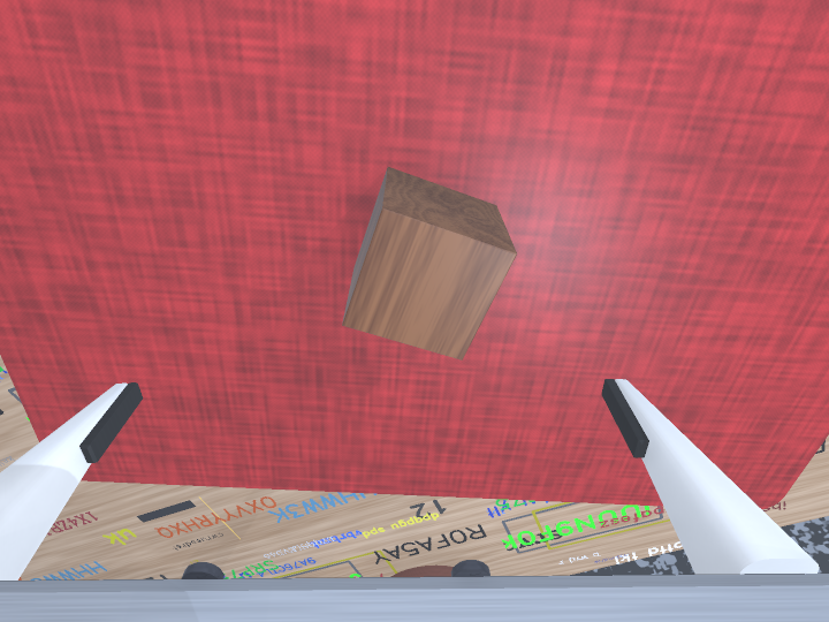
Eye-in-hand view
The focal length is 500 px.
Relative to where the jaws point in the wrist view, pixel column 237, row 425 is 5.1 inches down.
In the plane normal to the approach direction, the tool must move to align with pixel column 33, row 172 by 6.0 inches to the left and 0.8 inches up.
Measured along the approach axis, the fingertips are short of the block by 2.9 inches.
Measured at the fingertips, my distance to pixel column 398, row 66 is 5.4 inches.
